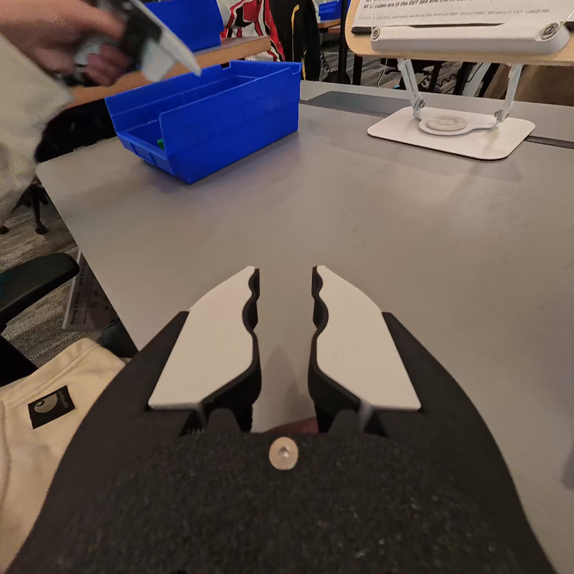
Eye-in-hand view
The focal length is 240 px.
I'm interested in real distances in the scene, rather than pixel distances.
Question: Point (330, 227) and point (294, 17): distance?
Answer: Around 1526 millimeters.

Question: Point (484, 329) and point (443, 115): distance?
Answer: Around 455 millimeters.

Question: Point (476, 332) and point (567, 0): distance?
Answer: Around 332 millimeters.

